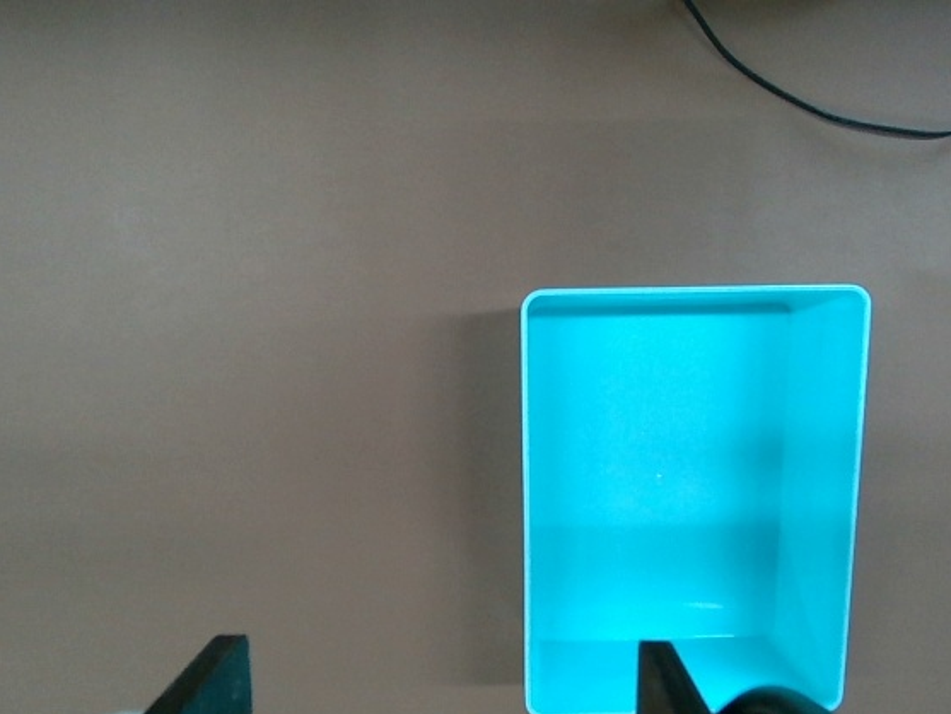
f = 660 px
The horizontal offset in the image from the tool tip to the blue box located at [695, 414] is 188 millimeters right.
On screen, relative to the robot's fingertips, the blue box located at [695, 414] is higher.
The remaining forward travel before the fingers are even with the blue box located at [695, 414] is 400 millimeters.
